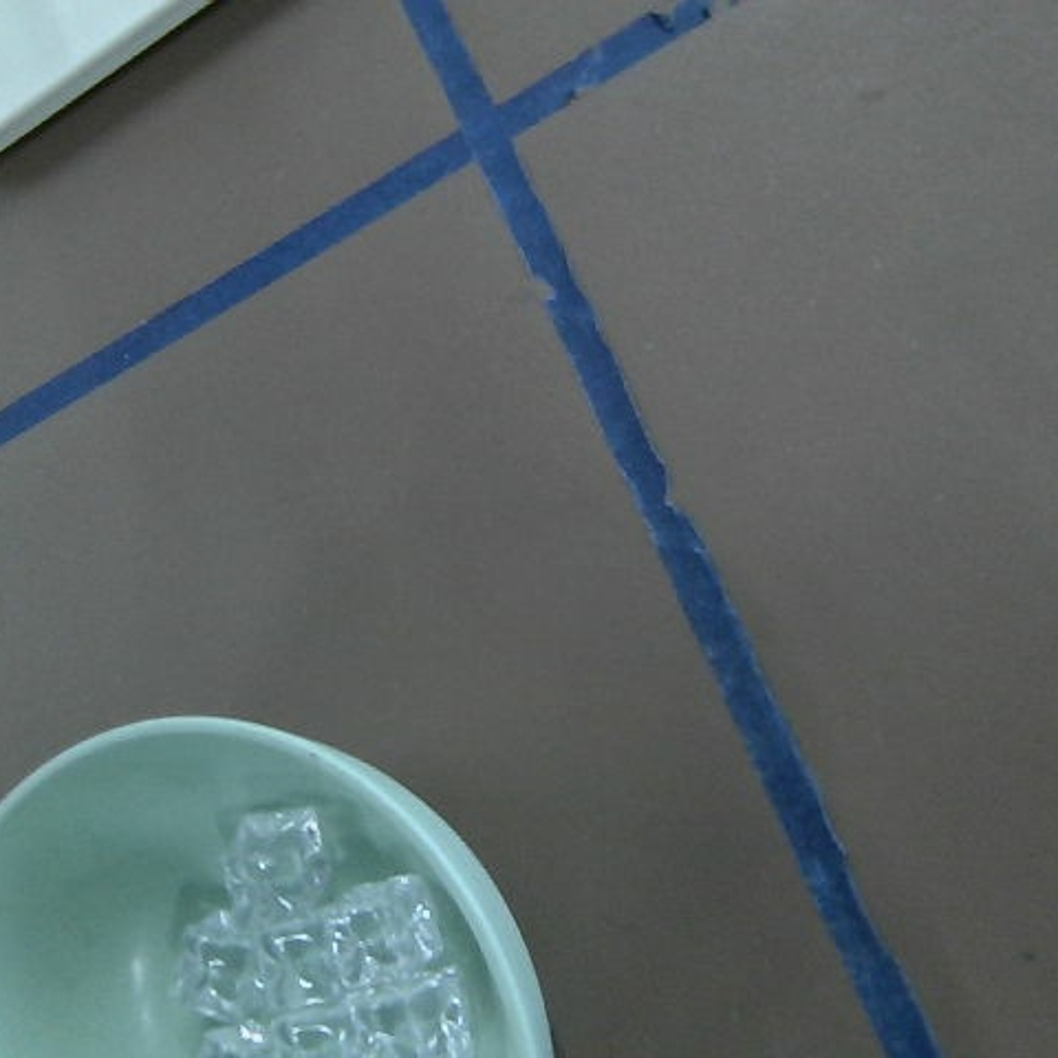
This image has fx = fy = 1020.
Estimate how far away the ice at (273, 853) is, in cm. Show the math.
Actual size ≈ 2.4 cm
Edges: (267, 811), (284, 915)
Size in pixels = sqrt((284 - 267)^2 + (915 - 811)^2) = 105 px
Depth = focal length * actual size / size in pixels = 1020 * 2.4 / 105 = 23.3 cm
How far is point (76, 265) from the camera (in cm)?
29.1
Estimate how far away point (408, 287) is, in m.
0.255
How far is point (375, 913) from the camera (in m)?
0.227
